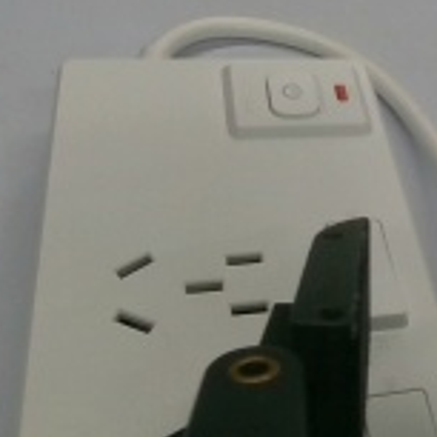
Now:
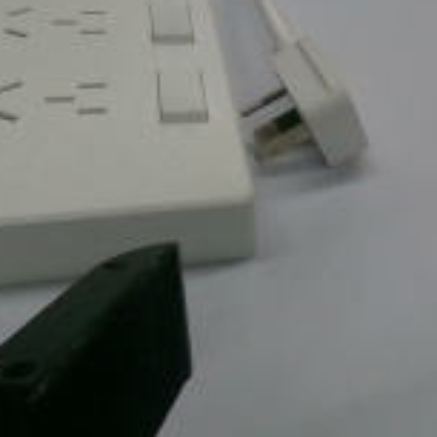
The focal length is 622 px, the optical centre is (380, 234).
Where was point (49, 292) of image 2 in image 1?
out of view
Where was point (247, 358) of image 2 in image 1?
out of view
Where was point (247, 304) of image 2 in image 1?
out of view
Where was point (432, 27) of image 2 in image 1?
out of view
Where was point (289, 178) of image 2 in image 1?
out of view
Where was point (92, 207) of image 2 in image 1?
out of view
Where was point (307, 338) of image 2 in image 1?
out of view
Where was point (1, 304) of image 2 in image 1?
out of view
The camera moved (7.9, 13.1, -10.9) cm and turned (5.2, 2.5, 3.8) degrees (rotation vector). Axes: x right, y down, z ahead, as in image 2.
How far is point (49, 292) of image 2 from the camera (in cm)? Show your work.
In image 1: out of view, so can't triangulate
Depth ≈ 17.0 cm
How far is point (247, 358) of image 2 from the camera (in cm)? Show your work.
In image 1: out of view, so can't triangulate
Depth ≈ 16.8 cm
